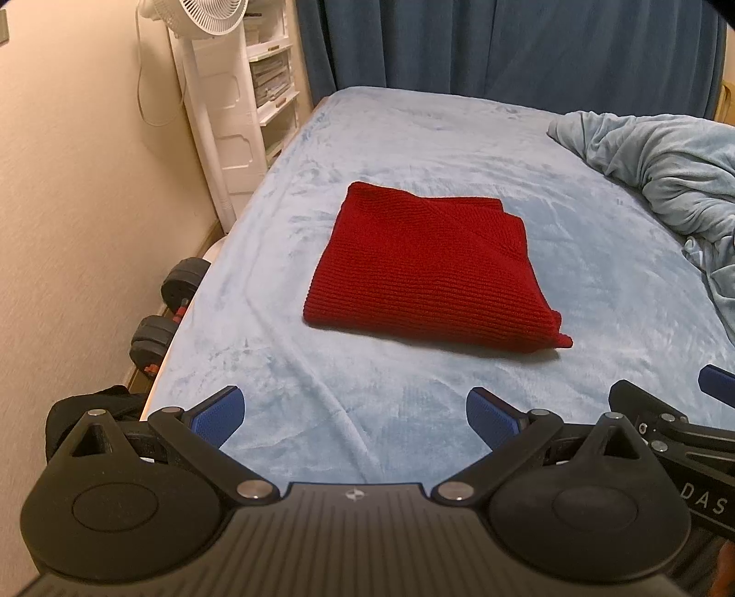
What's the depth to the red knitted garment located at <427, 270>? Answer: Roughly 0.392 m.
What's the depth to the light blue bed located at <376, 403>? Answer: Roughly 0.354 m.
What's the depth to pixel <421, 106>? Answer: Roughly 1.050 m.
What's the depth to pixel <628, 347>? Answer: Roughly 0.391 m.
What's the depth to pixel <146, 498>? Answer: Roughly 0.050 m.
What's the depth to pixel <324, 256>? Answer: Roughly 0.437 m.
